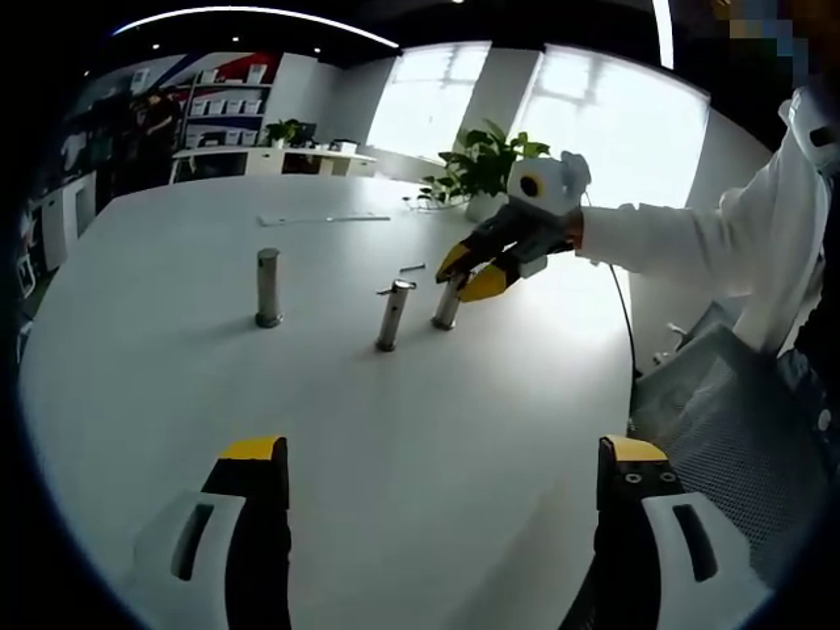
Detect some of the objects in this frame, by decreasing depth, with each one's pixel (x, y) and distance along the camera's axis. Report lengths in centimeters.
- green potted plant: [280, 134]; 220.0 cm
- green potted plant: [477, 173]; 77.6 cm

